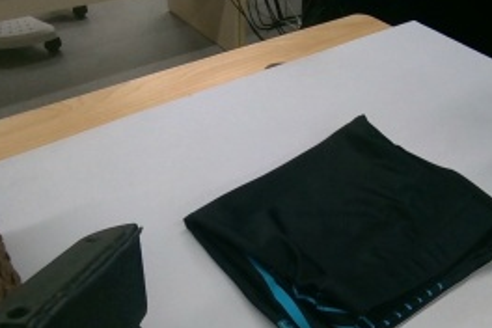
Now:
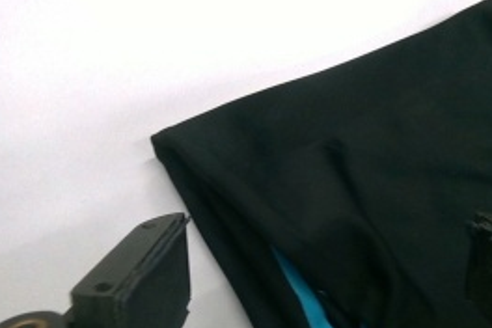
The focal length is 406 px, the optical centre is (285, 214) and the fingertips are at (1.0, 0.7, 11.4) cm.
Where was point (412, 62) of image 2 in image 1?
[310, 162]
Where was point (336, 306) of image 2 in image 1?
[279, 275]
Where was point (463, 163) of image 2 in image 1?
[337, 207]
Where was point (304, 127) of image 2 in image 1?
[258, 202]
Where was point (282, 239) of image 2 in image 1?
[248, 248]
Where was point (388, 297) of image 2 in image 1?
[297, 265]
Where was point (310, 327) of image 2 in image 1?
[268, 286]
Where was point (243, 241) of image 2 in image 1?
[233, 256]
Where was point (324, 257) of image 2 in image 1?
[269, 254]
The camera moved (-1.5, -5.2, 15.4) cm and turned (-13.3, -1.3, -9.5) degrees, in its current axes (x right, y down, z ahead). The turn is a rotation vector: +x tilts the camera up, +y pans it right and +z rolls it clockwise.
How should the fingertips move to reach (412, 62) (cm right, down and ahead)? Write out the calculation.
Match in image 1: (310, 162)
Lens distortion: small
With the camera's turn undone = (310, 162) rotated by (13.3, 1.3, 9.5) degrees = (338, 68)
Disparity in x = 338 - 412 = -74 px
Pixels from centre = 338 - 285 = 53 px
Depth = (focal length · move right - pixels from centre · move ahead) / disparity = (406 · (-1.5) - 53 · 15.4) / (-74) = (-609 - 816.2) / (-74) = -1425.2 / (-74) = 19.3 cm
Right of the camera = (x - centre x) · depth / focal length = (412 - 285) · 19.3 / 406 = 6.0 cm
Down from the camera = (y - centre y) · depth / focal length = (62 - 214) · 19.3 / 406 = -7.2 cm
Offset = (right, down, depth) - fingertips = (6.0, -7.2, 19.3) - (1.0, 0.7, 11.4) = (5.0, -7.9, 7.9) cm
If I closed now, would that point be between the fingertips? no
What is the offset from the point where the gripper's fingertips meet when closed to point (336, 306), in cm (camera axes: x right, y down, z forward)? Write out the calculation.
Match in image 1: (279, 275)
Lens distortion: small
With the camera's turn undone = (279, 275) rotated by (13.3, 1.3, 9.5) degrees = (286, 180)
Disparity in y = 180 - 306 = -126 px
Pixels from centre = 180 - 214 = -34 px
Depth = (focal length · move down - pixels from centre · move ahead) / disparity = (406 · (-5.2) - (-34) · 15.4) / (-126) = (-2111.2 - (-523.6)) / (-126) = -1587.6 / (-126) = 12.6 cm
Right of the camera = (x - centre x) · depth / focal length = (336 - 285) · 12.6 / 406 = 1.6 cm
Down from the camera = (y - centre y) · depth / focal length = (306 - 214) · 12.6 / 406 = 2.9 cm
Offset = (right, down, depth) - fingertips = (1.6, 2.9, 12.6) - (1.0, 0.7, 11.4) = (0.6, 2.2, 1.2) cm
If I closed now, would that point be between the fingertips? no
